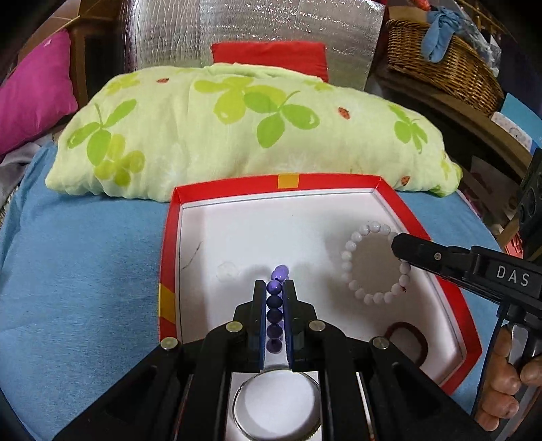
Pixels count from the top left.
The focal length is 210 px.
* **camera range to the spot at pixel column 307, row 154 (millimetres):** 231
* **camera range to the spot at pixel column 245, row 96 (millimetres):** 197
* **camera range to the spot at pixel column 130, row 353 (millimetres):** 114
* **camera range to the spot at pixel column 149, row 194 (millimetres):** 212
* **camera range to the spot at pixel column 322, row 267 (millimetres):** 182
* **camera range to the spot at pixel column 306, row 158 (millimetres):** 234
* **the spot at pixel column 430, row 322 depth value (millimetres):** 149
